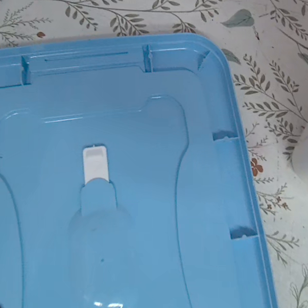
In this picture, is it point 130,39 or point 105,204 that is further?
point 130,39

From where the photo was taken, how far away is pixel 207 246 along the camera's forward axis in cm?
27.0

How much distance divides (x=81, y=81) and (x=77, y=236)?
120 millimetres

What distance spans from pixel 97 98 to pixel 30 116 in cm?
5.5

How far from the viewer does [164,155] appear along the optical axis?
0.932 feet

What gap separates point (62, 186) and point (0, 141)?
61mm

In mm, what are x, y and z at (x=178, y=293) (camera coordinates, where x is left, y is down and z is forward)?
(-18, 96, 263)

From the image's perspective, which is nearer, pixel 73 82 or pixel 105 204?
pixel 105 204

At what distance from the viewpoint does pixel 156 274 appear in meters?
0.27

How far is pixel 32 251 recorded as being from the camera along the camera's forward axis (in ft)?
0.88

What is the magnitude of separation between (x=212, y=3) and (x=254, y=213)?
18.9 centimetres

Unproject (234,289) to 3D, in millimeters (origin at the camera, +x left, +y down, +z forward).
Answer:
(-61, 95, 264)

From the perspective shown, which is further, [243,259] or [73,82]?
[73,82]

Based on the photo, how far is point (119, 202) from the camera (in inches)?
10.83

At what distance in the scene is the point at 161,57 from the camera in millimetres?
302

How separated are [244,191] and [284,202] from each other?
3.7 cm

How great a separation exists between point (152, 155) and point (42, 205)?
92 mm

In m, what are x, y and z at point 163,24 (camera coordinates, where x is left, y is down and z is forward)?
(-0.009, -0.115, 0.315)

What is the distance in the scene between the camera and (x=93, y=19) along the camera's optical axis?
31.4cm

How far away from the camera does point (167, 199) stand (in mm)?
276

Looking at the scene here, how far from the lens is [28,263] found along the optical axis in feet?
0.87
